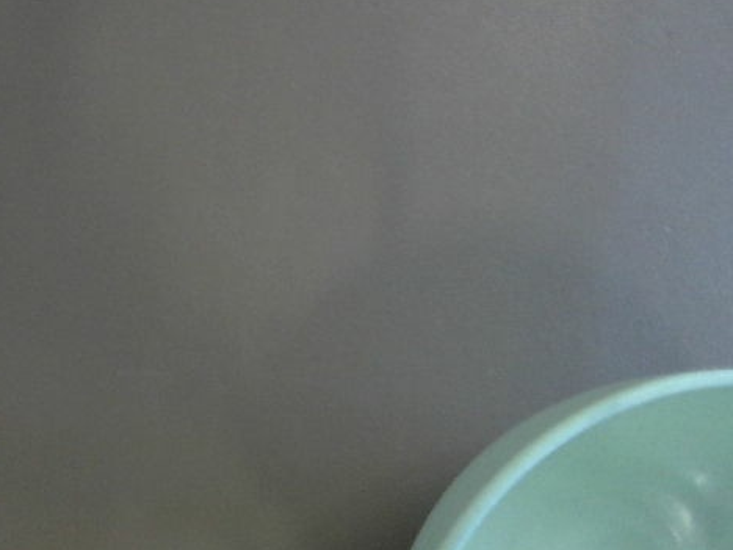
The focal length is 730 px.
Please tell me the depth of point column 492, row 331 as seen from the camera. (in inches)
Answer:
7.9 in or so.
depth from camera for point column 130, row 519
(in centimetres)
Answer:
Point column 130, row 519 sits about 18.2 cm away.
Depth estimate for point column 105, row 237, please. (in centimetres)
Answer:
18.6 cm or so.
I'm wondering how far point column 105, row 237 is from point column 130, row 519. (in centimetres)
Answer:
I get 7.3 cm.
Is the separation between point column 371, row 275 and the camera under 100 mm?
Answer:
no
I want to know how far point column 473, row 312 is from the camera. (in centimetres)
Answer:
It's 19.9 cm away.
